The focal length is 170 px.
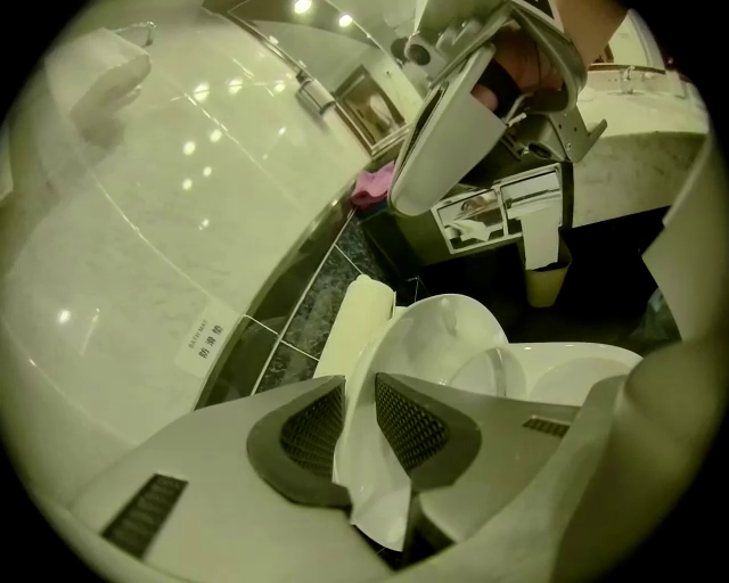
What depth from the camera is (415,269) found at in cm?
55.2

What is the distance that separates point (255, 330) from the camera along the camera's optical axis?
0.22 meters

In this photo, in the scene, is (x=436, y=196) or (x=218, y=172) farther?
(x=218, y=172)

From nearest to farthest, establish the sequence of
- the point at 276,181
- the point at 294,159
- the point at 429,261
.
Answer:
1. the point at 276,181
2. the point at 294,159
3. the point at 429,261

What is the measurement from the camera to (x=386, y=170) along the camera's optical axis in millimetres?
441

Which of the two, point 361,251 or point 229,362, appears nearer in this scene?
point 229,362

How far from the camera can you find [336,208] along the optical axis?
39.6 cm

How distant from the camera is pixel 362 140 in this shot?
1.760 ft

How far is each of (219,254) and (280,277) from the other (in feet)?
0.33

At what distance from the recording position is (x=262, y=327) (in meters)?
0.23

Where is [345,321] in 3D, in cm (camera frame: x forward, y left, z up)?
(29.8, 3.0, -5.6)

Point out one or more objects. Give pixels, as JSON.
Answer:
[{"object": "toilet seat", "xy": [433, 342]}]

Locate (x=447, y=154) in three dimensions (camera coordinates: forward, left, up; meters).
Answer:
(0.068, -0.042, 0.067)

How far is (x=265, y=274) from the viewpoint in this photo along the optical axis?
0.25 m

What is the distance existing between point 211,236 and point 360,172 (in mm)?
484

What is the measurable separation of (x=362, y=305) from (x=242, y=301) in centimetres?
19.5

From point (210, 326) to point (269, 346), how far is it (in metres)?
0.09

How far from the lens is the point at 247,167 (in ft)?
0.78
